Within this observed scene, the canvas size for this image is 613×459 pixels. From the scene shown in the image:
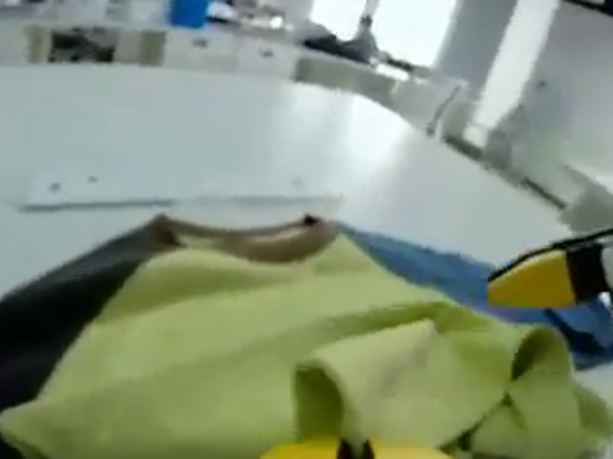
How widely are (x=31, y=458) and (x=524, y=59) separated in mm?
4678

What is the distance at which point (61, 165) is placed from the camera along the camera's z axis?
31.5cm

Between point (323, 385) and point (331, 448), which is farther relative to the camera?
point (323, 385)

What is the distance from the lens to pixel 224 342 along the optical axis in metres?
0.189

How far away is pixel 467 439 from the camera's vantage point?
16.5 cm

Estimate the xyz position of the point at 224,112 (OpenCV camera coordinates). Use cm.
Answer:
(-12.5, -17.7, 58.5)

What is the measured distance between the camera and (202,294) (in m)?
0.213

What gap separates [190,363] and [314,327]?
6.5 centimetres

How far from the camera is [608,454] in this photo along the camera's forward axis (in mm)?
173

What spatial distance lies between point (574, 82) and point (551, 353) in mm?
4738

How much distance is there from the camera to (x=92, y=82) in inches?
23.71

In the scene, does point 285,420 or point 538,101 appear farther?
point 538,101

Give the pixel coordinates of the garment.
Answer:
(298,365)

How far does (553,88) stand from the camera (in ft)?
12.400

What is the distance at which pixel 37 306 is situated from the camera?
158mm

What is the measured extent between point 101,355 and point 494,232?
0.445m

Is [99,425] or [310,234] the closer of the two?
[99,425]

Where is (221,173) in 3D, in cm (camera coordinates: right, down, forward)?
(-8.3, -5.5, 38.3)
